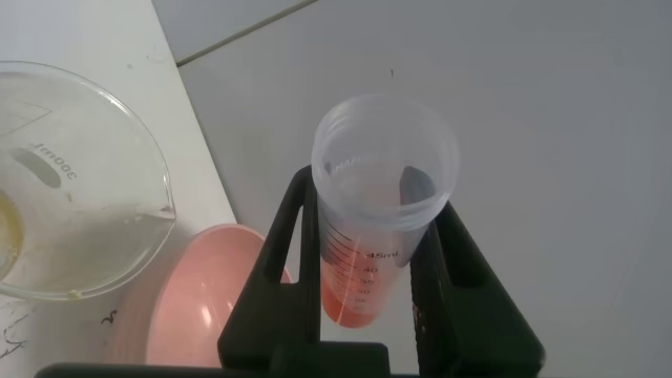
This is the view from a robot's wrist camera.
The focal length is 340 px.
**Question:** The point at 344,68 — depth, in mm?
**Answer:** 288mm.

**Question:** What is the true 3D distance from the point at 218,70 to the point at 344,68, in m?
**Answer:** 0.122m.

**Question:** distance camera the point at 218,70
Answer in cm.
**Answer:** 31.9cm.

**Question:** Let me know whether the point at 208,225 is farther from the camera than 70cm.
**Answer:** No.

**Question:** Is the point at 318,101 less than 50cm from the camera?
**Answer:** Yes.

